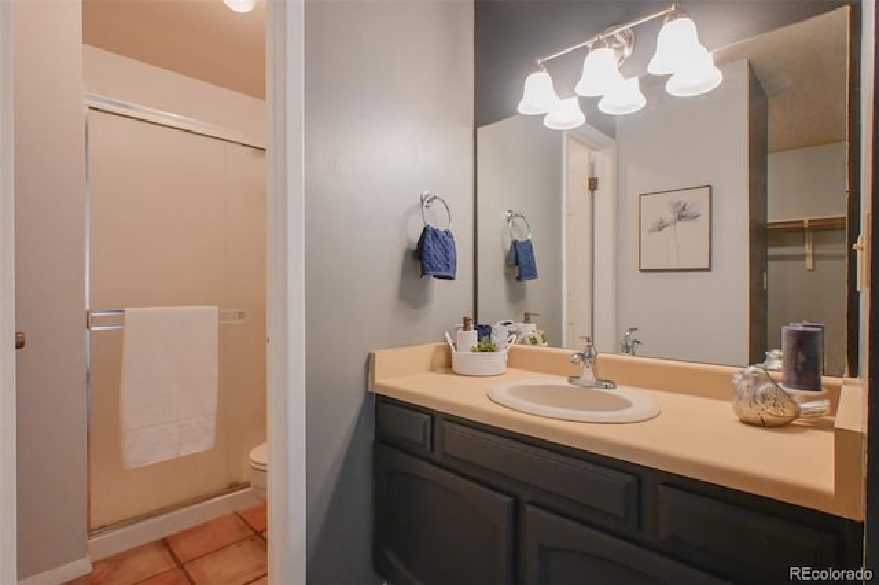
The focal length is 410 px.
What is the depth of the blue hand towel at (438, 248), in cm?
150.3
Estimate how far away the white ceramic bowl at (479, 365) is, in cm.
152.8
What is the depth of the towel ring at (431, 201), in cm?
160.0
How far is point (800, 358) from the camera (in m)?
1.015
